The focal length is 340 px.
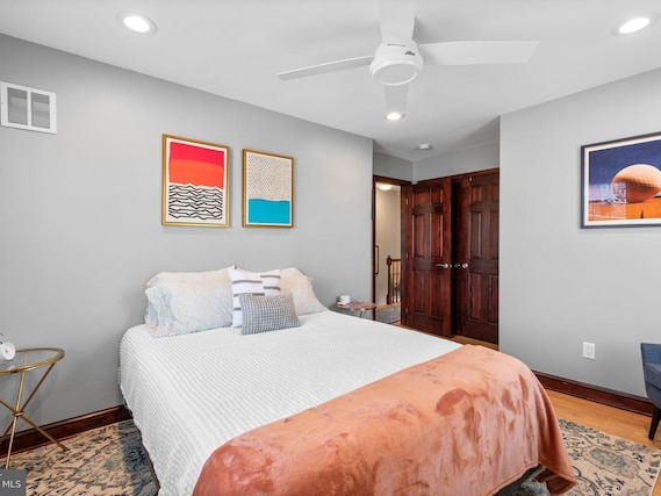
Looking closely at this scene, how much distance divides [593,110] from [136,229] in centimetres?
381

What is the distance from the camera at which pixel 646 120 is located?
2680 mm

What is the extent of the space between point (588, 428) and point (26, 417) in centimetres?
372

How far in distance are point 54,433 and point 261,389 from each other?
182 centimetres

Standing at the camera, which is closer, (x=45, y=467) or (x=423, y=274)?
(x=45, y=467)

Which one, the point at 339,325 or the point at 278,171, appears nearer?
the point at 339,325

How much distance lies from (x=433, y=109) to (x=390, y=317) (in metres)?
3.66

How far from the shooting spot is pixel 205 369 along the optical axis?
1.62 metres

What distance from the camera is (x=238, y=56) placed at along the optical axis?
231cm

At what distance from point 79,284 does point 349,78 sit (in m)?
2.47

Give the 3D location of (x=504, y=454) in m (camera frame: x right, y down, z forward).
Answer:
(0.75, 0.89, 1.49)

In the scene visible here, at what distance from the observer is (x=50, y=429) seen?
214cm

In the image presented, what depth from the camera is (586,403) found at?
287cm

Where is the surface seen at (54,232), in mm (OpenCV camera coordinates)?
(-1836, -100, 2165)

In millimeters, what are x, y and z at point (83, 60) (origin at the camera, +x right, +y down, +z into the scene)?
(-1721, -1298, 2275)

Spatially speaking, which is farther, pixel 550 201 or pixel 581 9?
pixel 550 201

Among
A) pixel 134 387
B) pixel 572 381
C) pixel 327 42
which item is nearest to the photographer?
pixel 134 387

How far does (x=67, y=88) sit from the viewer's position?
87.2 inches

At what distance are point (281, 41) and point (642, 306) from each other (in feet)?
10.8

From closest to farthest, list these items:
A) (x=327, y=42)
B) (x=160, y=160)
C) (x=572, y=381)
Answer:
(x=327, y=42) → (x=160, y=160) → (x=572, y=381)

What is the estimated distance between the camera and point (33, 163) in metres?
2.10

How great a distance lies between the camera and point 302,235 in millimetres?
3489

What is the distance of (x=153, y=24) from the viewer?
1.96 metres
